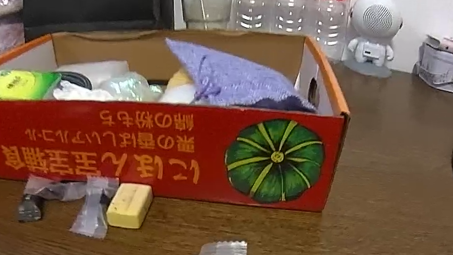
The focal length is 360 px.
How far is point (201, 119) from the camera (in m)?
0.204
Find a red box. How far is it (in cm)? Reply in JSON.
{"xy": [139, 152], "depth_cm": 22.3}
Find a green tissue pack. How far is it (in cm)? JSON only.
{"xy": [21, 85], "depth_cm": 26.8}
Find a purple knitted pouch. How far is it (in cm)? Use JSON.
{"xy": [236, 77], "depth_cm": 24.5}
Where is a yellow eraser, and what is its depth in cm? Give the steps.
Pixel: (130, 206)
Opposite edges: (111, 199), (147, 213)
Size in the image = sqrt((147 - 111)**2 + (213 - 199)**2) = 39 px
Actual size ~ 2.5 cm
Distance = focal length * actual size / size in the image = 360 * 2.5 / 39 = 23.1 cm
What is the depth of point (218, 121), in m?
0.203
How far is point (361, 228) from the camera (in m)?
0.225
